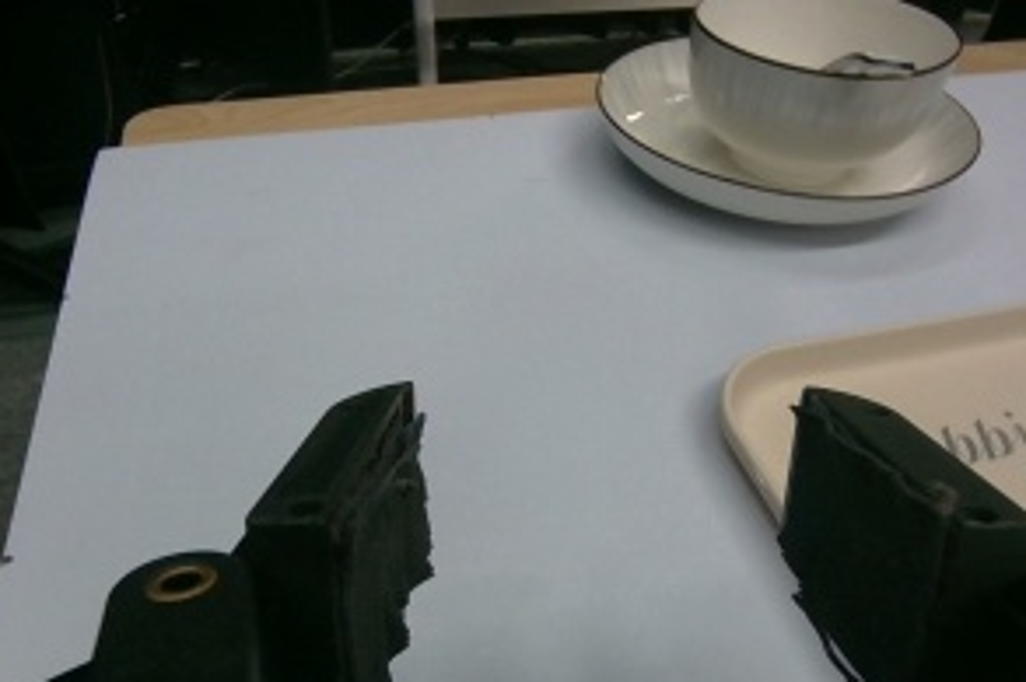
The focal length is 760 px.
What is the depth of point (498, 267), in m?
0.317
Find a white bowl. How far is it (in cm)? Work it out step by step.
Location: (807, 117)
Opposite edges: (695, 90), (943, 90)
Size in pixels = 943 - 695 = 248 px
Actual size ~ 10.0 cm
Depth = focal length * actual size / size in pixels = 760 * 10.0 / 248 = 30.6 cm
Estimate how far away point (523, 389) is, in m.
0.265
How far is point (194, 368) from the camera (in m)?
0.267
